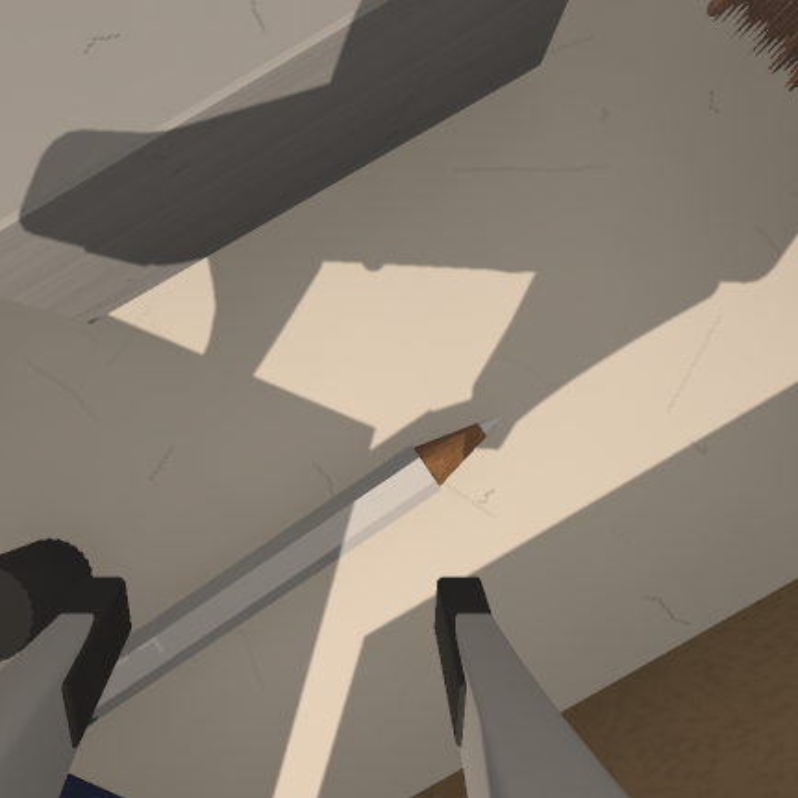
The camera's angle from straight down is 1°.
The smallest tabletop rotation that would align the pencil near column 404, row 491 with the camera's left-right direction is 34°.
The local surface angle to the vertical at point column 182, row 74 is 90°.
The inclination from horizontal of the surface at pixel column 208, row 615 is 1°.
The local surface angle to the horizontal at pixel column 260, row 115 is 90°.
